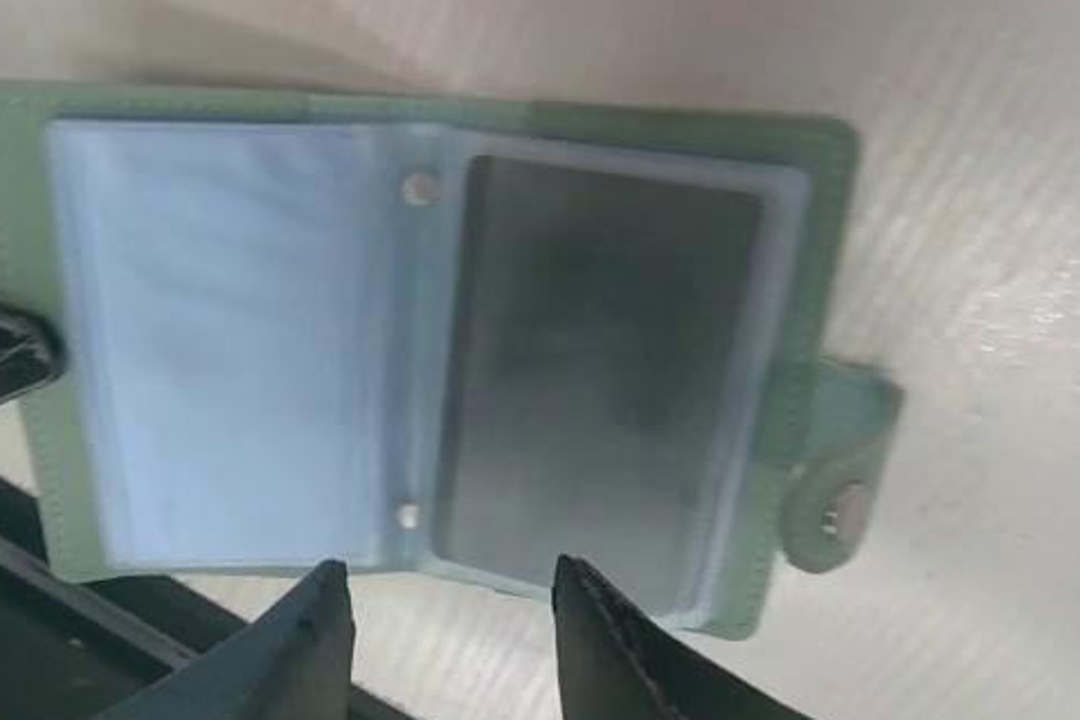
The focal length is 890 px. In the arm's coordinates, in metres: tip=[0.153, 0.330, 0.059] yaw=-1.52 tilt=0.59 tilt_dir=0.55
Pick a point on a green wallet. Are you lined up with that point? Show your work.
Green wallet: pixel (437, 336)
Going straight down, the gripper lands at: (527, 465)
Gap right in the image ≈ -0.020 m
Gap up in the image ≈ 0.028 m
Image right, in the arm's axes = (cos(yaw), sin(yaw)) = (cos(-1.52), sin(-1.52)) = (0.051, -0.999)
Image up, in the arm's axes = (-sin(yaw), cos(yaw)) = (0.999, 0.051)
Move = gap right × image right + gap up × image up = -0.020 × (0.051, -0.999) + 0.028 × (0.999, 0.051) = (0.027, 0.021) m
Goal = tip + move = (0.153, 0.330) + (0.027, 0.021) = (0.180, 0.351) m
Length of the move = √(0.027² + 0.021²) = 0.034 m
Lined up (within 0.02 m)? 0.034 ≥ 0.02, so no
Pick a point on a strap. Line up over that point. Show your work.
Strap: pixel (856, 403)
Going straight down, the gripper lands at: (527, 465)
Gap right in the image ≈ 0.063 m
Gap up in the image ≈ 0.019 m
Image right, in the arm's axes = (cos(yaw), sin(yaw)) = (cos(-1.52), sin(-1.52)) = (0.051, -0.999)
Image up, in the arm's axes = (-sin(yaw), cos(yaw)) = (0.999, 0.051)
Move = gap right × image right + gap up × image up = 0.063 × (0.051, -0.999) + 0.019 × (0.999, 0.051) = (0.022, -0.062) m
Goal = tip + move = (0.153, 0.330) + (0.022, -0.062) = (0.175, 0.268) m
Length of the move = √(0.022² + (-0.062)²) = 0.066 m
Already lined up (within 0.02 m)? 0.066 ≥ 0.02, so no
